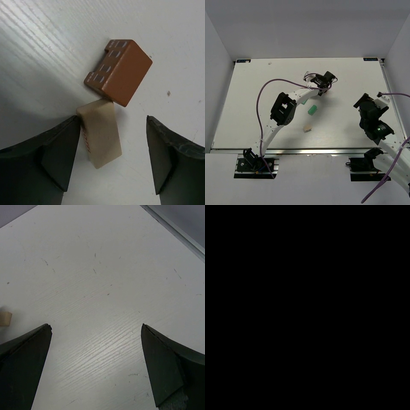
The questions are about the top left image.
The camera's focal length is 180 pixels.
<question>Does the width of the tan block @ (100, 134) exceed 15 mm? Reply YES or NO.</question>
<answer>YES</answer>
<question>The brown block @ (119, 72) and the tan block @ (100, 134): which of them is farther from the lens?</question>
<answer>tan block</answer>
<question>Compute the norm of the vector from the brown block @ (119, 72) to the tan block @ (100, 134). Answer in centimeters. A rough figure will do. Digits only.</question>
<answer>6</answer>
